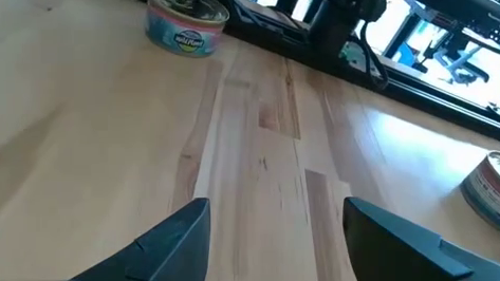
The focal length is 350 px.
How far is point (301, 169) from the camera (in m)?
0.295
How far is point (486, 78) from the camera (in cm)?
304.1
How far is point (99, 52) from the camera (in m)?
0.314
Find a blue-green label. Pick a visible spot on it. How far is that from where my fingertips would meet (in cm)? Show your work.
Where the fingertips would meet: pixel (283, 211), depth ≈ 10.9 cm
Blue-green label: pixel (186, 26), depth ≈ 34.5 cm
Forward = object depth − fingertip depth = 34.5 − 10.9 = 23.6 cm
Right of the fingertips ≈ -7.4 cm
Down from the fingertips ≈ -14.5 cm
Distance = √(forward² + right² + down²) = √(23.6² + (-7.4)² + (-14.5)²) = 28.7 cm
